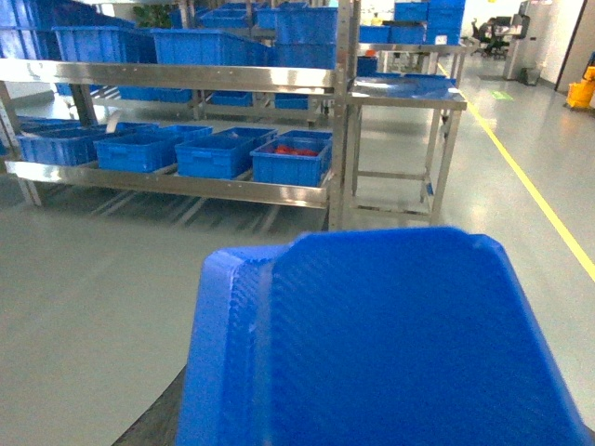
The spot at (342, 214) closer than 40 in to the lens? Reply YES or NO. NO
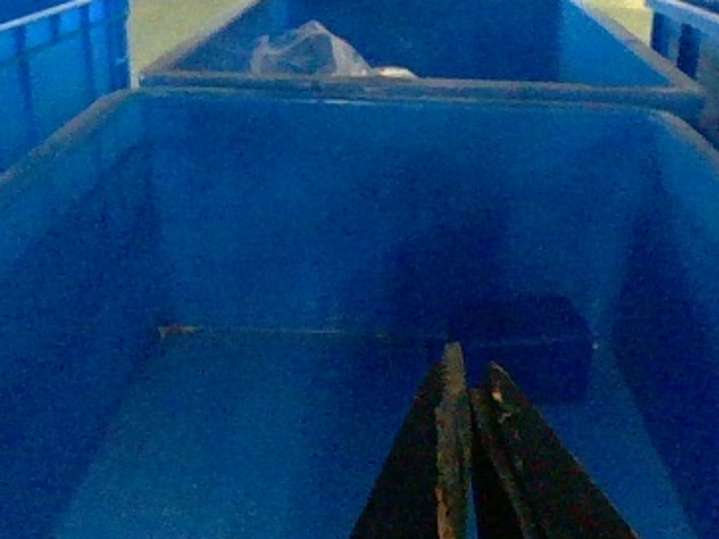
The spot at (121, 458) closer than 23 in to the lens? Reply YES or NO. YES
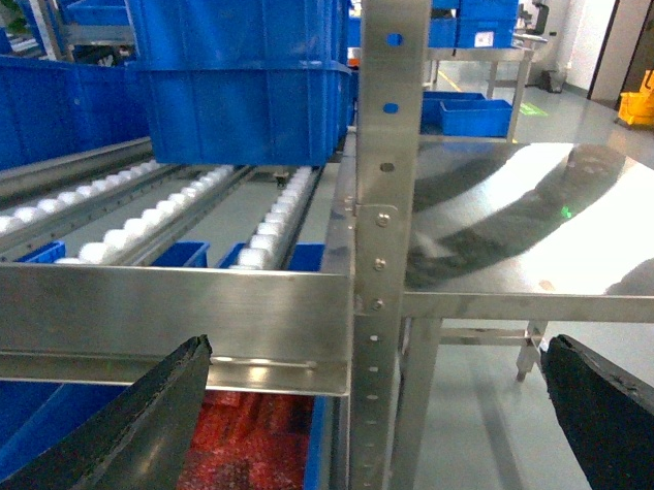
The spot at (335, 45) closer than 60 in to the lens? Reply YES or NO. YES
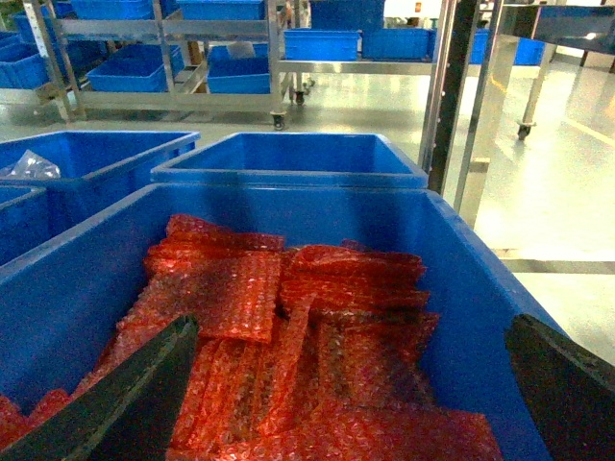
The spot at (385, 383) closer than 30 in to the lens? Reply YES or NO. YES
